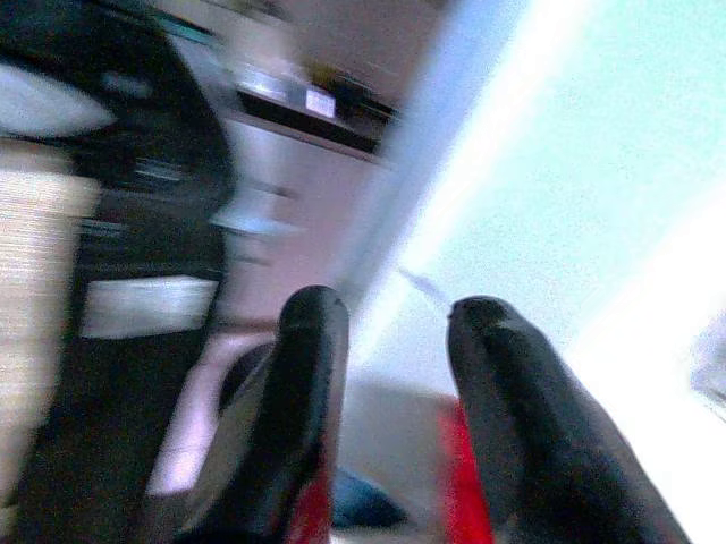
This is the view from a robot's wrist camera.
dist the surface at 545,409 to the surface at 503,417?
The distance separating the surface at 545,409 and the surface at 503,417 is roughly 0.6 cm.
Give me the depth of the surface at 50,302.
The camera depth at the surface at 50,302 is 27.8 cm.
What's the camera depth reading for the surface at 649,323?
The range from the camera to the surface at 649,323 is 25.0 cm.
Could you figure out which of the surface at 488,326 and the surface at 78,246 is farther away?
Between the surface at 78,246 and the surface at 488,326, the one that lies farther from the camera is the surface at 78,246.
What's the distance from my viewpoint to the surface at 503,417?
The distance between the lens and the surface at 503,417 is 6.6 cm.
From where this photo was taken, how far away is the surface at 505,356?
The surface at 505,356 appears at a camera distance of 7.3 cm.
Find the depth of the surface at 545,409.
Seen from the camera, the surface at 545,409 lies at a depth of 6.3 cm.
